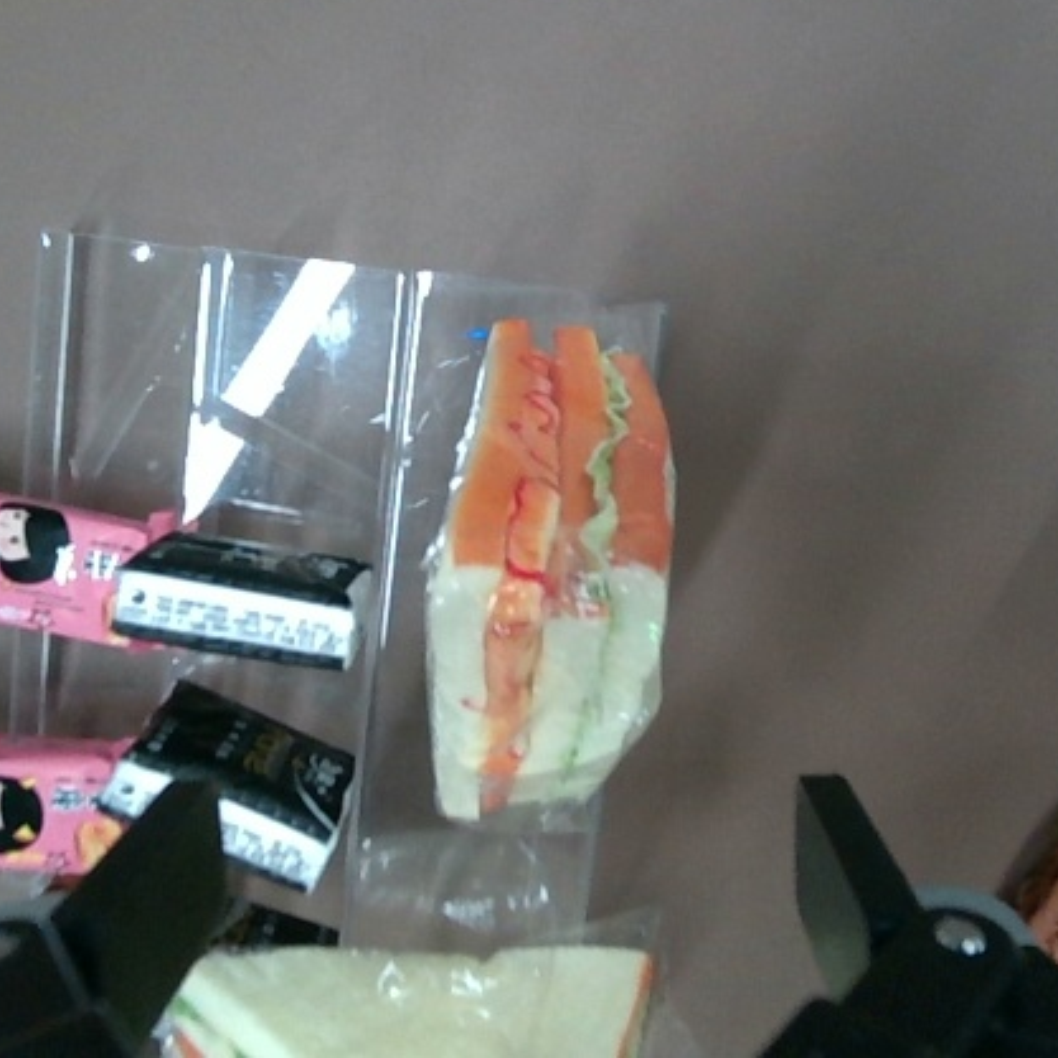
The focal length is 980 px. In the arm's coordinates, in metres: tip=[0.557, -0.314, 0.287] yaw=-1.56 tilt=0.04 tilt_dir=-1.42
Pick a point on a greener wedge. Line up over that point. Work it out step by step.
Greener wedge: pixel (417, 1008)
Where the gripper would land: (525, 662)
Offset right in the image ~ -0.035 m
Offset up in the image ~ -0.125 m
Image right, in the arm's axes = (cos(yaw), sin(yaw)) = (cos(-1.56), sin(-1.56)) = (0.011, -1.000)
Image up, in the arm's axes = (-sin(yaw), cos(yaw)) = (1.000, 0.011)
Move = offset right * image right + offset up * image up = -0.035 * (0.011, -1.000) + (-0.125) * (1.000, 0.011) = (-0.125, 0.034) m
Target = tip + move = (0.557, -0.314) + (-0.125, 0.034) = (0.432, -0.280) m
Distance to move = sqrt((-0.125)**2 + 0.034**2) = 0.130 m
Lined up before moving (within 0.02 m)? 0.130 >= 0.02, so no
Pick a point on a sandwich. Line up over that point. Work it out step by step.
Sandwich: pixel (541, 579)
Where the gripper would land: (525, 662)
Offset right in the image ~ 0.004 m
Offset up in the image ~ 0.020 m
Image right, in the arm's axes = (cos(yaw), sin(yaw)) = (cos(-1.56), sin(-1.56)) = (0.011, -1.000)
Image up, in the arm's axes = (-sin(yaw), cos(yaw)) = (1.000, 0.011)
Move = offset right * image right + offset up * image up = 0.004 * (0.011, -1.000) + 0.020 * (1.000, 0.011) = (0.020, -0.004) m
Target = tip + move = (0.557, -0.314) + (0.020, -0.004) = (0.577, -0.318) m
Distance to move = sqrt(0.020**2 + (-0.004)**2) = 0.02040 m
Lined up before moving (within 0.02 m)? 0.02040 >= 0.02, so no
